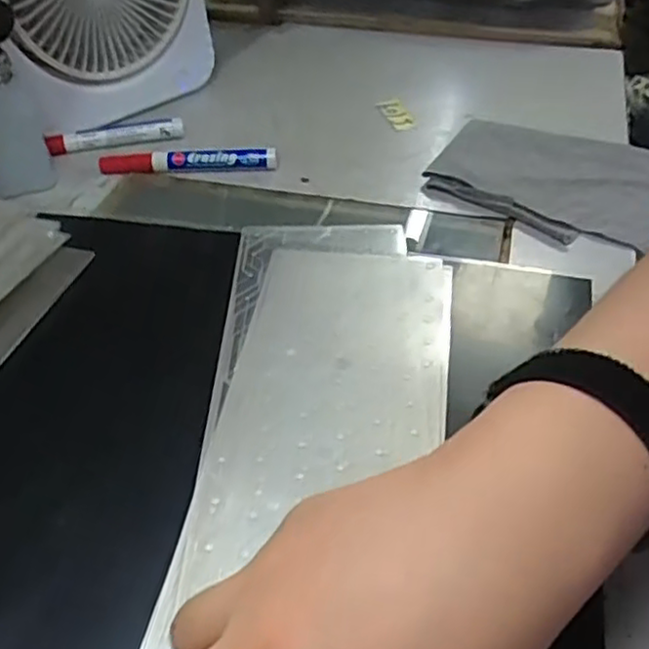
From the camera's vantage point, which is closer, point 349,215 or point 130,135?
point 349,215

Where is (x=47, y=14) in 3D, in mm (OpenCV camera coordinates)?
(-226, -254, 558)

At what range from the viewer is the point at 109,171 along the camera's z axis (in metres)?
0.557

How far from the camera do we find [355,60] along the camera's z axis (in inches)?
30.78

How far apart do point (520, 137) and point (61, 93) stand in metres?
0.384

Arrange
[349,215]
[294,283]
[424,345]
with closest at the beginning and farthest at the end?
[424,345] → [294,283] → [349,215]

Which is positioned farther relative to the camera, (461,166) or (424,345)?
(461,166)

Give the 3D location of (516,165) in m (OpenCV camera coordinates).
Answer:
(0.151, -0.125, 0.539)

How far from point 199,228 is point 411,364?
20.0cm

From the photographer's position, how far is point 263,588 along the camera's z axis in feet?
0.678

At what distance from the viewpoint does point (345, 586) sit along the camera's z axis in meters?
0.192

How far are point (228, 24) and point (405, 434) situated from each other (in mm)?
605

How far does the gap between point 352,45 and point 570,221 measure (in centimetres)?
41.8

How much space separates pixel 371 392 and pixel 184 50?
17.06 inches

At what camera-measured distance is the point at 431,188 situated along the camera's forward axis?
1.713 ft

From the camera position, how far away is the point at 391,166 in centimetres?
56.7

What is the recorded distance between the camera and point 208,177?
1.798 ft

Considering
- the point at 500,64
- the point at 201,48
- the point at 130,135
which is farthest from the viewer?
the point at 500,64

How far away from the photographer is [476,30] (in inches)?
31.25

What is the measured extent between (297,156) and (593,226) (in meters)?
0.232

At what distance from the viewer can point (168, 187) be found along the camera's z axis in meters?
0.541

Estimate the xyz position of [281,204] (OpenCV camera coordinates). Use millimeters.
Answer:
(-32, -90, 517)

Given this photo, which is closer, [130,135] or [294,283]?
[294,283]
